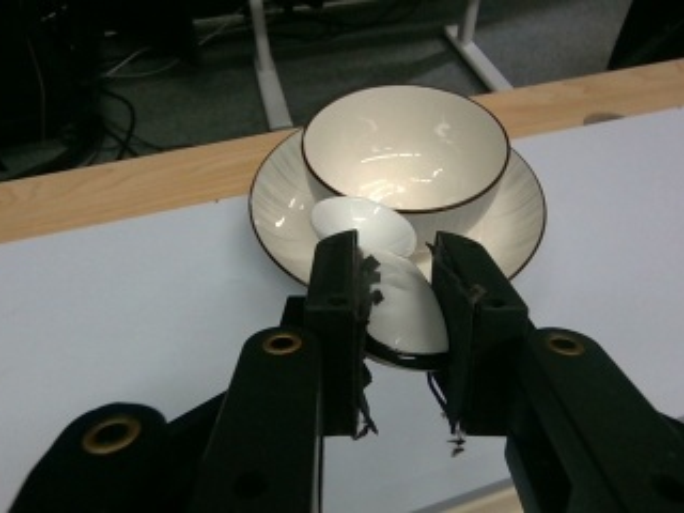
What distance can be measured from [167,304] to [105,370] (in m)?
0.048

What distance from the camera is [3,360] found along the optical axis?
0.838ft

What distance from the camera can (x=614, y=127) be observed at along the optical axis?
376 millimetres

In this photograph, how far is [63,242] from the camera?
1.019 ft

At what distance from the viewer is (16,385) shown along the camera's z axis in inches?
9.66

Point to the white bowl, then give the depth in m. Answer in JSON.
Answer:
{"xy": [407, 146], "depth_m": 0.301}

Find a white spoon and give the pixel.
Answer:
[385,266]

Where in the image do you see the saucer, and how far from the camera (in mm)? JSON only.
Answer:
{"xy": [514, 225], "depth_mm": 282}

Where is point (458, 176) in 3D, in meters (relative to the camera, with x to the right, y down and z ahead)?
(0.072, -0.050, 0.286)

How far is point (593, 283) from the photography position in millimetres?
277

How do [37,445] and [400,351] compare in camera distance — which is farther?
[37,445]

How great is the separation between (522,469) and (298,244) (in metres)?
0.227

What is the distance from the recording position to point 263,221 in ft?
0.925

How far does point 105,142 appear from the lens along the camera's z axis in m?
1.459

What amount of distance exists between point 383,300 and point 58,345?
0.775 ft

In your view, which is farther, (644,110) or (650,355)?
(644,110)

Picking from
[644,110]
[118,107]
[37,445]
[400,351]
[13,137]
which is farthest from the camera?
[118,107]

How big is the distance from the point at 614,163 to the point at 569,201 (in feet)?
0.204

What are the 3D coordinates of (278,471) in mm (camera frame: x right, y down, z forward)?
(-7, 23, 50)

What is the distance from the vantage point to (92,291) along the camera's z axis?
283 mm
